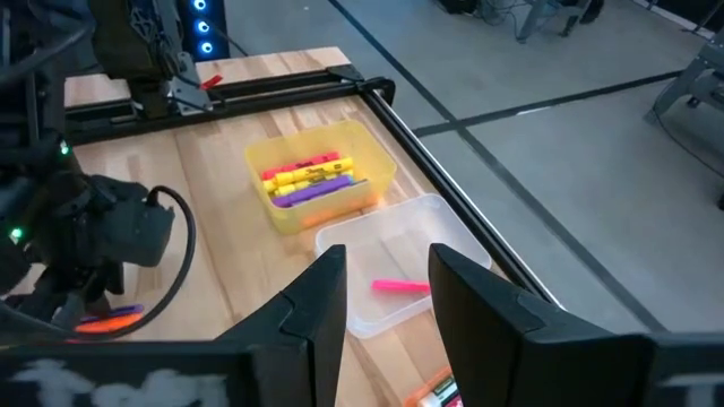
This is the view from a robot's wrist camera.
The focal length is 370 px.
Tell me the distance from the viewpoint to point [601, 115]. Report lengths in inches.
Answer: 100.1 in
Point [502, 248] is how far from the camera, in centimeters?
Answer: 51.5 cm
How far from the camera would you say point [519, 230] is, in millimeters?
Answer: 1736 mm
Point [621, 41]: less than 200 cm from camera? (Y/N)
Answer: N
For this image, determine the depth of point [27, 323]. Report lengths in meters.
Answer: 0.267 m
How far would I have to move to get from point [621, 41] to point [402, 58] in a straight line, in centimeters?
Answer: 239.8 cm
